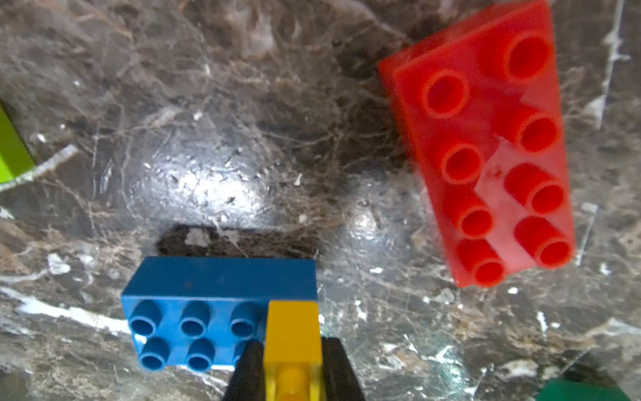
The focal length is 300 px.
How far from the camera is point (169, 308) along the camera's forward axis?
0.322 ft

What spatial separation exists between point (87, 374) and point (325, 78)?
0.594 ft

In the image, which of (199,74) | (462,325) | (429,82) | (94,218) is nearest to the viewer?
(429,82)

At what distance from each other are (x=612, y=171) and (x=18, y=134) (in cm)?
19.1

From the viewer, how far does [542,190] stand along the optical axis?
0.079 meters

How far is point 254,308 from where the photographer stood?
0.327ft

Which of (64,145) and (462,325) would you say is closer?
(64,145)

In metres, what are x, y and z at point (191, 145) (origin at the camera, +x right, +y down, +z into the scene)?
(-0.042, -0.017, 0.094)

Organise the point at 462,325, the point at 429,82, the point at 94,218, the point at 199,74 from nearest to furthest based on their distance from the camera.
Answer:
1. the point at 429,82
2. the point at 199,74
3. the point at 94,218
4. the point at 462,325

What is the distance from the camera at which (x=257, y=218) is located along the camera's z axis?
0.107 metres

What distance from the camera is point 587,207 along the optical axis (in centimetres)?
10.6

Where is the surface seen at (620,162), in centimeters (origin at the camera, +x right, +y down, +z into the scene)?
(9.0, -1.1, 9.9)

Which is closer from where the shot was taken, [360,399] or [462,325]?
[360,399]

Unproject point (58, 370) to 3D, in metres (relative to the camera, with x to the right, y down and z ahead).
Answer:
(-0.136, 0.082, 0.148)

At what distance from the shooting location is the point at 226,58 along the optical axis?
3.24 inches

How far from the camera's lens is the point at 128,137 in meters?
0.092

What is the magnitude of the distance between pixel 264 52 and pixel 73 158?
2.94 inches

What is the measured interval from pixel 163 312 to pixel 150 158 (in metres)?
0.049

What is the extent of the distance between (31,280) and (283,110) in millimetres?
131

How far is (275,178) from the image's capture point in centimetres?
10.0

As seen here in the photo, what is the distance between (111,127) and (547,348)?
0.185 meters

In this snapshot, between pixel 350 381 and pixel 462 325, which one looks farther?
pixel 462 325

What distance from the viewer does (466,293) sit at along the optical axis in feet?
0.404
